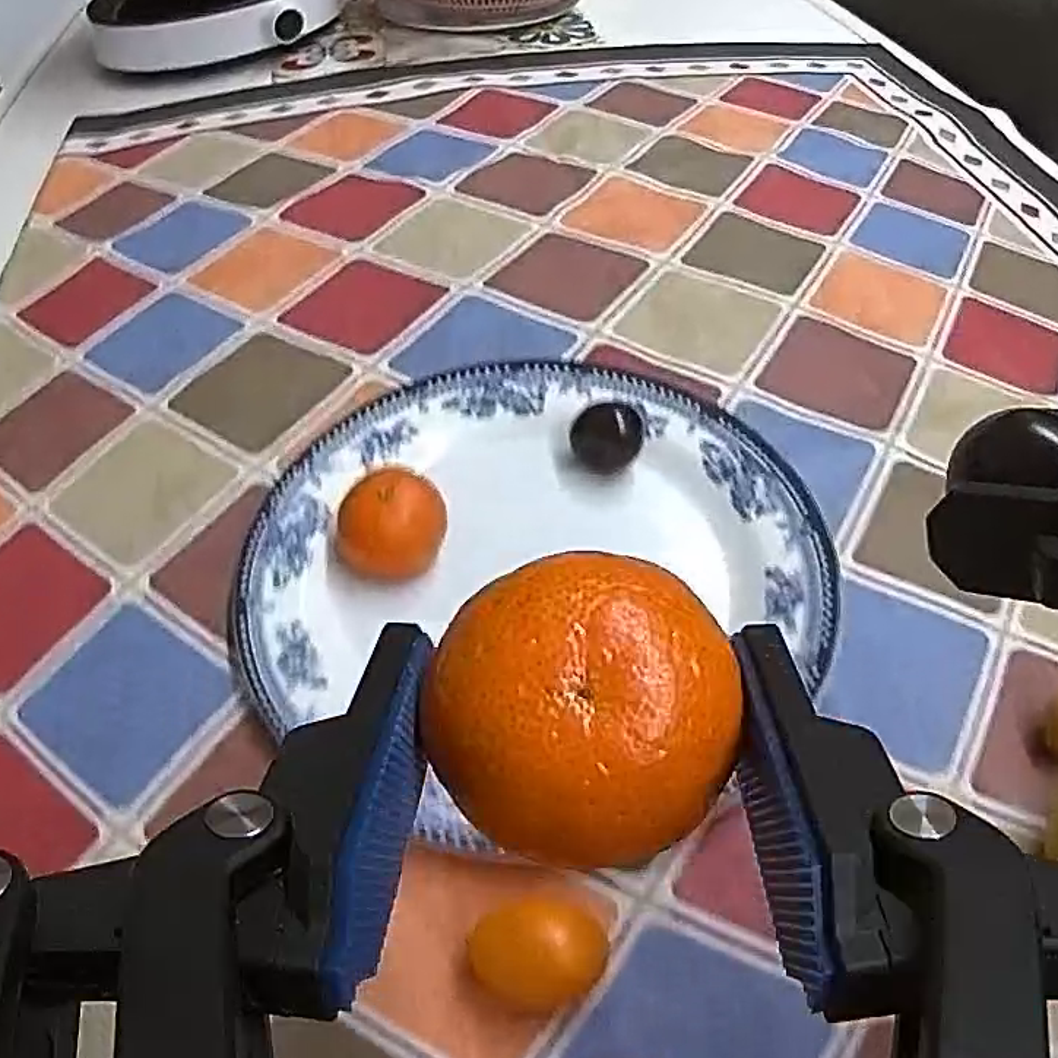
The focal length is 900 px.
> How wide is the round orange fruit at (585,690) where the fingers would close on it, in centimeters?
Approx. 3.6 cm
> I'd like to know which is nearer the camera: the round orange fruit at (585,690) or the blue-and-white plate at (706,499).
The round orange fruit
